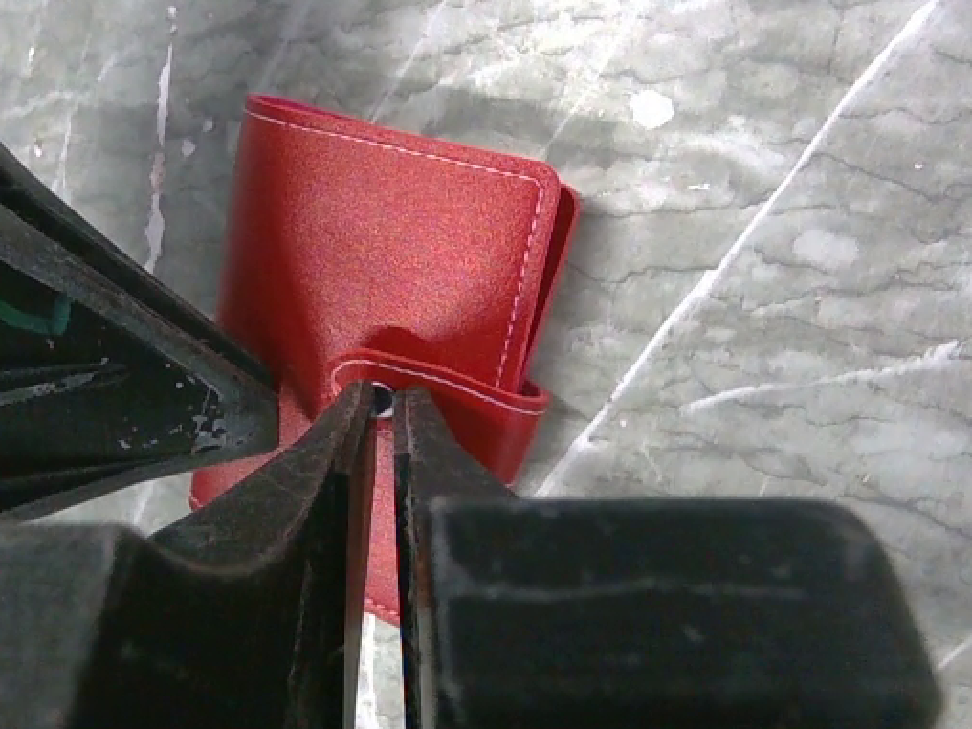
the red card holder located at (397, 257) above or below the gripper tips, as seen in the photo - above
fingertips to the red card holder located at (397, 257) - 0.027m
